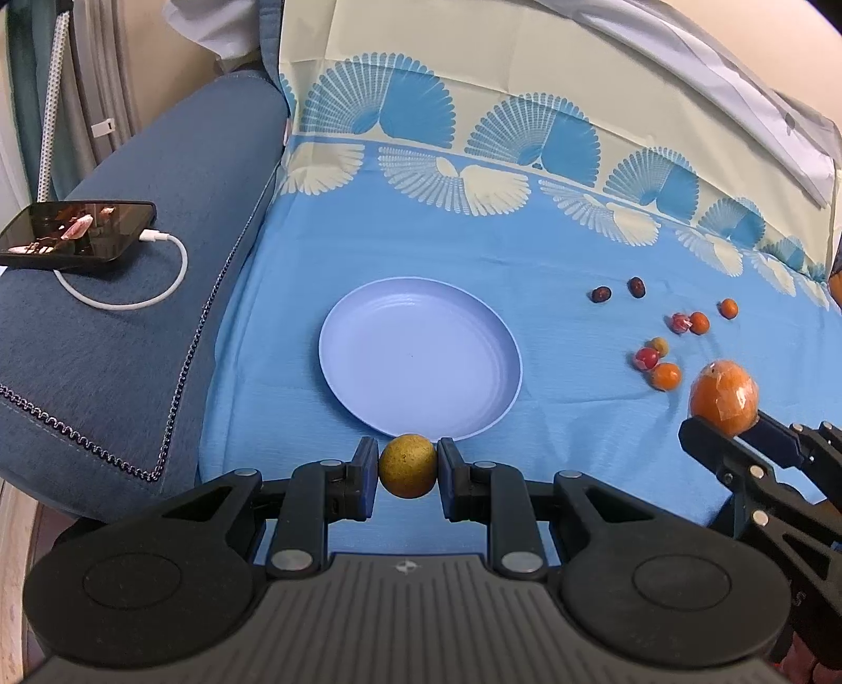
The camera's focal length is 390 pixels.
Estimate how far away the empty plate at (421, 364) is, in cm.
38.2
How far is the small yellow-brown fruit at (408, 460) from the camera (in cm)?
13.8
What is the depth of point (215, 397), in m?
0.321
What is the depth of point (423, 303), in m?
0.432
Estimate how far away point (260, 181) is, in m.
0.475
